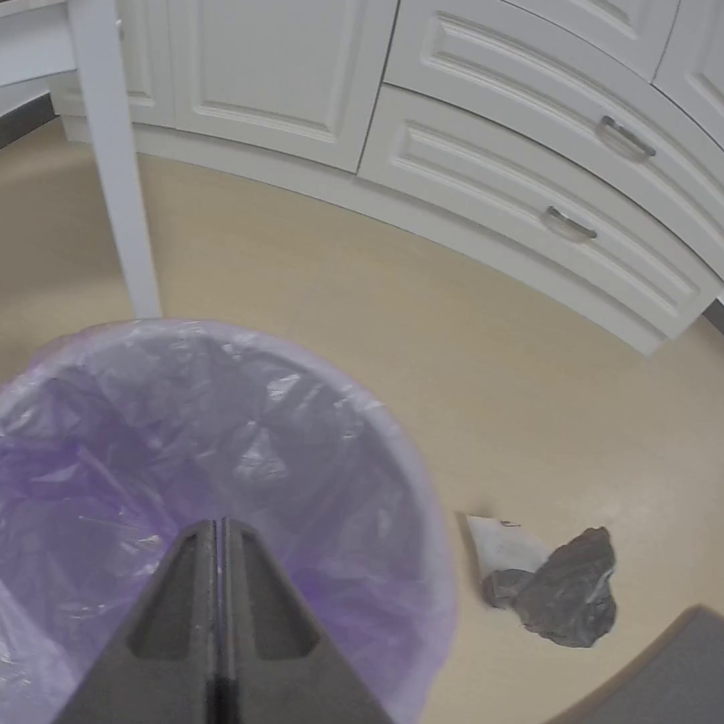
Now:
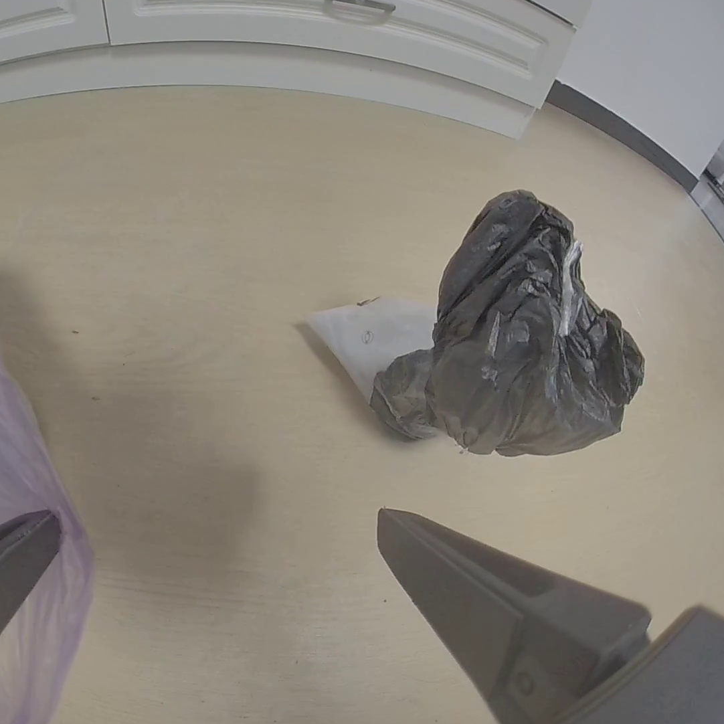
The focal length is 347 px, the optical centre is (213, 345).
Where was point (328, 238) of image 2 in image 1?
[491, 448]
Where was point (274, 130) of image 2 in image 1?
[472, 319]
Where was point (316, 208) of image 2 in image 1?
[489, 417]
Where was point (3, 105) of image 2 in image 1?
[237, 179]
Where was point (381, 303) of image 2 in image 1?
[515, 531]
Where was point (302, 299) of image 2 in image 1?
[465, 495]
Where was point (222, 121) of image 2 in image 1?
[434, 293]
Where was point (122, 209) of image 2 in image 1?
[360, 371]
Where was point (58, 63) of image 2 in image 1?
[302, 168]
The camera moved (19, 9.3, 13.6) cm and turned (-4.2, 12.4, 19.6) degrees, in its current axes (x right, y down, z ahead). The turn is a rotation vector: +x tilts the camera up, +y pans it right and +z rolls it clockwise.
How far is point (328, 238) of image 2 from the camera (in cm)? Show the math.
Match in image 1: (491, 448)
Lens distortion: too large to triangulate
Depth ≈ 32.0 cm
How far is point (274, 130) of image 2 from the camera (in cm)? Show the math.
Match in image 1: (472, 319)
Lens distortion: too large to triangulate
Depth ≈ 43.6 cm
